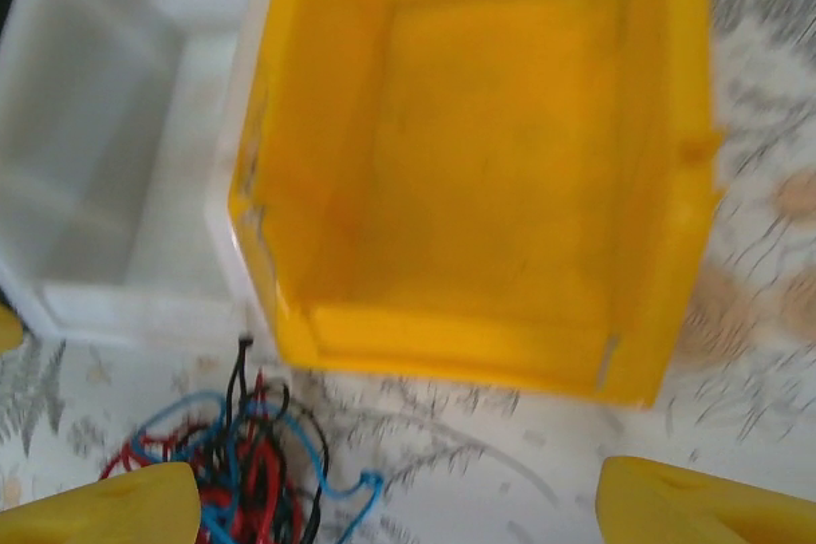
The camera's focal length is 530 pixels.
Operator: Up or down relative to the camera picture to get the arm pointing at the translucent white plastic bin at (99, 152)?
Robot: Nudge it up.
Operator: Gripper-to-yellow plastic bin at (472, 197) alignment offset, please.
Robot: 0.032 m right and 0.015 m up, then it's aligned.
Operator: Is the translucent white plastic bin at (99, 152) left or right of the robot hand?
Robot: The translucent white plastic bin at (99, 152)? left.
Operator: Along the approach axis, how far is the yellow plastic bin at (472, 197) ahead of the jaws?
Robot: Estimated 0.135 m.
